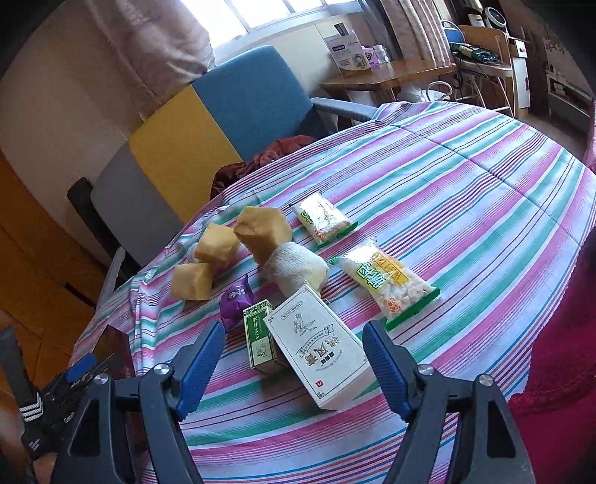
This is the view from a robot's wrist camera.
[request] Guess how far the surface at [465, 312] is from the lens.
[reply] ~160 mm
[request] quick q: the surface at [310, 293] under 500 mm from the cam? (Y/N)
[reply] Y
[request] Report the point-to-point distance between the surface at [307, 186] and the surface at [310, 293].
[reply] ~253 mm
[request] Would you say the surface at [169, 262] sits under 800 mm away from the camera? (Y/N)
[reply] Y
